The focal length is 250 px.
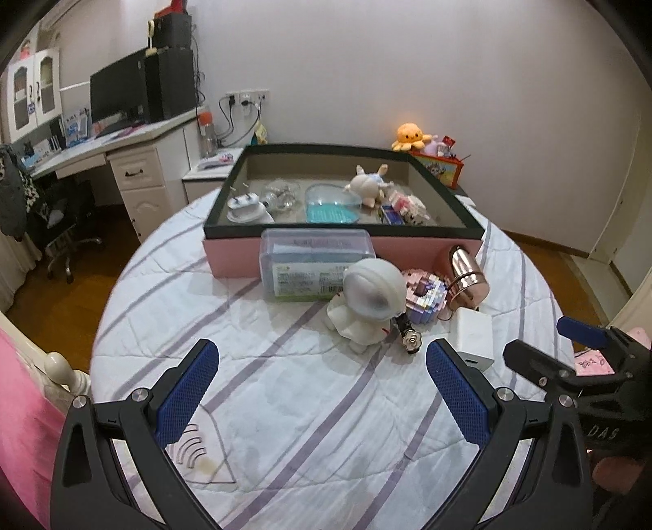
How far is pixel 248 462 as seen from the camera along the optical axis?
11.7 cm

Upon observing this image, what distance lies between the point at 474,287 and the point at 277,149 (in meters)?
0.340

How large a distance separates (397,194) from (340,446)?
27.8cm

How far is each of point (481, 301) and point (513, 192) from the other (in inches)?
70.64

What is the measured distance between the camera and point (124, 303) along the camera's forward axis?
0.632 feet

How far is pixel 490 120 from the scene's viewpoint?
1.063m

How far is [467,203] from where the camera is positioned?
1084mm

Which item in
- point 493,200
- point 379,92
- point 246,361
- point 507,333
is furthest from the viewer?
point 493,200

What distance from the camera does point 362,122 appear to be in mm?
1188

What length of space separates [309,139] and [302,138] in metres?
0.043

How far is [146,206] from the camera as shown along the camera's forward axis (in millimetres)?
954

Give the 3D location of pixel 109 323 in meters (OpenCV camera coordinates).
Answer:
(-0.204, 0.053, 0.175)

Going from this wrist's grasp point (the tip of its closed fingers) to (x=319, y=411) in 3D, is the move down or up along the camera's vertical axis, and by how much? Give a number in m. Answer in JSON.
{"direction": "down", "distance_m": 0.061}

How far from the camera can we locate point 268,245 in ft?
0.606

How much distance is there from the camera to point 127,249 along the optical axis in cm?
126.1

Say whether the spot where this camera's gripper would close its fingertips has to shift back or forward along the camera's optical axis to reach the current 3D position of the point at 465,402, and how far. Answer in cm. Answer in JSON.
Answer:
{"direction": "back", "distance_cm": 6.2}

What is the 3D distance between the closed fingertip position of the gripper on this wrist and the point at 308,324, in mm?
72

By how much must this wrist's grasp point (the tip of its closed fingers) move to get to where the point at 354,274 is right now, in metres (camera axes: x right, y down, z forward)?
(0.023, -0.031, 0.038)

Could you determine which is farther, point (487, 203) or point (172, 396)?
point (487, 203)

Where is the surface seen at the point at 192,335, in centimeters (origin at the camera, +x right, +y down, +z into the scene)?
(-10.4, 5.4, 18.1)

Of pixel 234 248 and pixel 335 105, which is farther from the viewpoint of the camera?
pixel 335 105

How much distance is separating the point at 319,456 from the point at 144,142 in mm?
1138

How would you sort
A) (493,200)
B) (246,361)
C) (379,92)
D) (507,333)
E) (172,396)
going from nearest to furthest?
(172,396) → (246,361) → (507,333) → (379,92) → (493,200)

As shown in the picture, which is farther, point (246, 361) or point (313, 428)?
point (246, 361)

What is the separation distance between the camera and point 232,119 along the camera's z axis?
1.160 metres

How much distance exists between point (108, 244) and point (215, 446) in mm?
1845

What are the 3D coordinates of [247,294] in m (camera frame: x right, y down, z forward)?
(-0.065, 0.023, 0.218)
